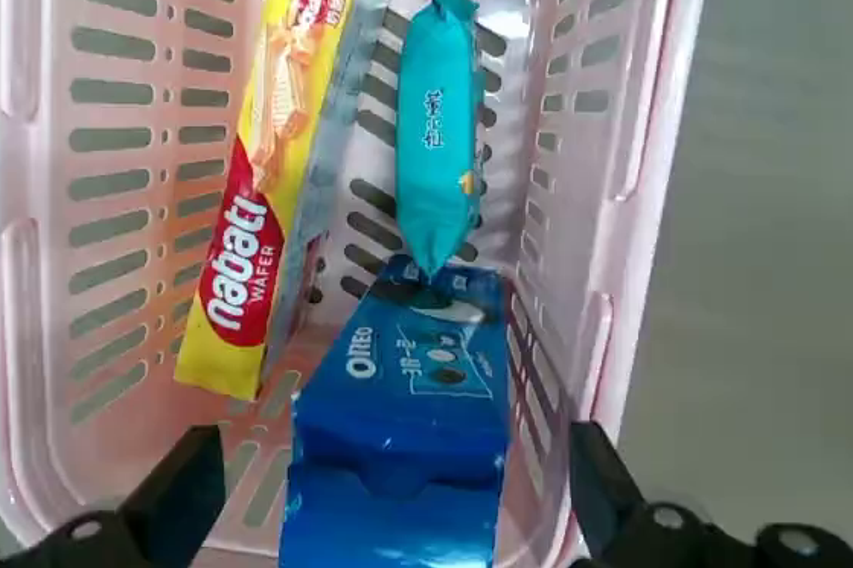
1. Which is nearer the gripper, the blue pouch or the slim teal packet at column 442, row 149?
The blue pouch
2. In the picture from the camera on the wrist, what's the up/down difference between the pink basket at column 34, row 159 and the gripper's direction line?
Up: 2.8 inches
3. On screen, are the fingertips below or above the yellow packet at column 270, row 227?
Below
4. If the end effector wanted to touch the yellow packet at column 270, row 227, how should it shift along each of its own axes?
Left: 2.1 inches, then up: 1.7 inches, then forward: 3.0 inches
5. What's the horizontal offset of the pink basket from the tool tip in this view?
Left: 4.5 inches
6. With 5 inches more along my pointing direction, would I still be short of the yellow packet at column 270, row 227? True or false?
False
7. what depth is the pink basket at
7.1 inches
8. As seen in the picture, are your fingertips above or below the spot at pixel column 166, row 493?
Above
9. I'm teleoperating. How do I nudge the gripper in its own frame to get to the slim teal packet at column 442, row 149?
Right: 0.5 inches, then up: 2.9 inches, then forward: 4.8 inches
